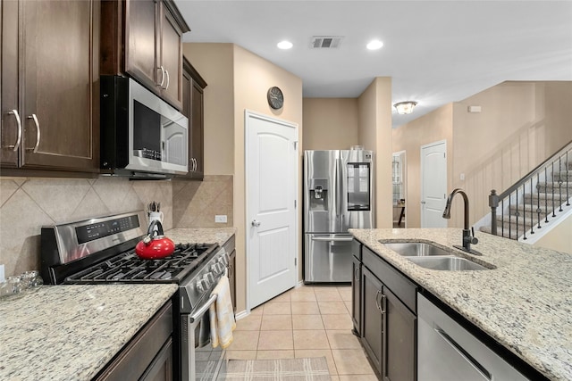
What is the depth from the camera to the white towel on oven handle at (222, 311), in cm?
158.9
